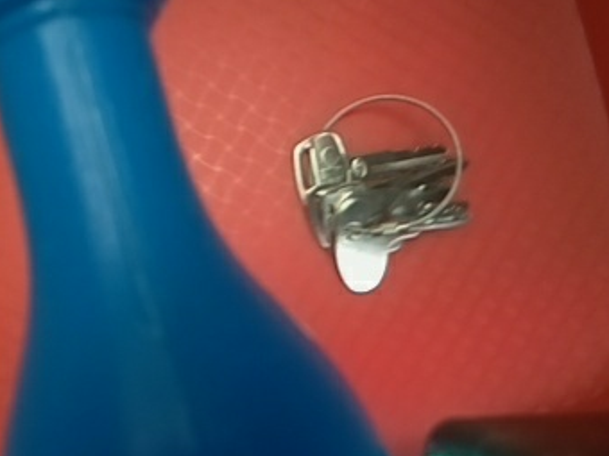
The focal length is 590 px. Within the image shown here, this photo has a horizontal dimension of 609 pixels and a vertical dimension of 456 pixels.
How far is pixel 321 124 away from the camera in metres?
0.219

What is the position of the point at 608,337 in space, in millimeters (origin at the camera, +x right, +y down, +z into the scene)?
(116, 41, 232)

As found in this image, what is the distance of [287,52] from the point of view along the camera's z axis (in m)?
0.219

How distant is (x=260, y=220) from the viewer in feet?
0.703

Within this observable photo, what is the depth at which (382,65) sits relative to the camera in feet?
0.735

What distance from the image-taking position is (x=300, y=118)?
21.8cm

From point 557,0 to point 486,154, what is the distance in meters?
0.065

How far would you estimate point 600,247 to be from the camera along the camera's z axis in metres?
0.234

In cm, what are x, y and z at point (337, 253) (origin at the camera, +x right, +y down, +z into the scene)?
(1.2, 0.9, 21.6)

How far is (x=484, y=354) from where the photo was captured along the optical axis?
0.737ft

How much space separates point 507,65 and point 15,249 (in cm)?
19.1

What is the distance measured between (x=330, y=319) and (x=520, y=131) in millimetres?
98

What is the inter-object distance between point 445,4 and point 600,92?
0.068 m

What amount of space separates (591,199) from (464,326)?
0.223 ft

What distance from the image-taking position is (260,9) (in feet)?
0.715

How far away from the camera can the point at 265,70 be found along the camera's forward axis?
0.217 m

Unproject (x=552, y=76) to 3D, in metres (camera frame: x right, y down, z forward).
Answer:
(0.092, -0.056, 0.234)

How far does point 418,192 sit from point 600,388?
0.104 metres
